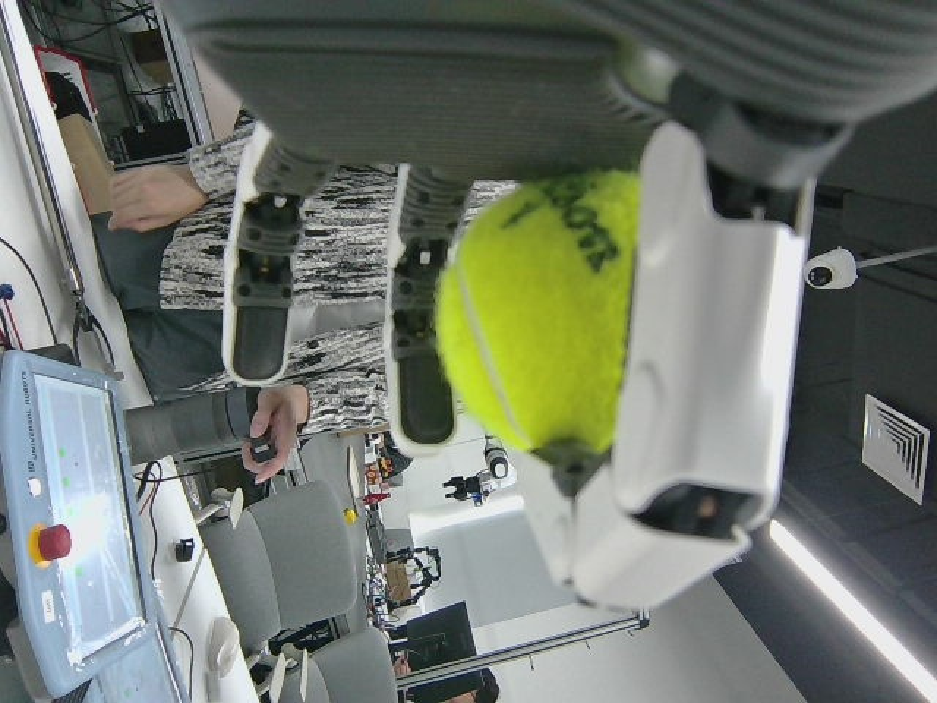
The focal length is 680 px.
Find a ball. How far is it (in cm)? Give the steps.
Pixel: (535, 284)
Edge pixels: (519, 446), (546, 180)
Apparent span = sqrt((546 - 519)^2 + (446 - 180)^2) = 267 px
Actual span ≈ 4.2 cm
Depth = focal length * actual span / apparent span = 680 * 4.2 / 267 = 10.7 cm
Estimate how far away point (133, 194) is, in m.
1.096
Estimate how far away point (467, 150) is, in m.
0.097
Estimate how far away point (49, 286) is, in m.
0.894
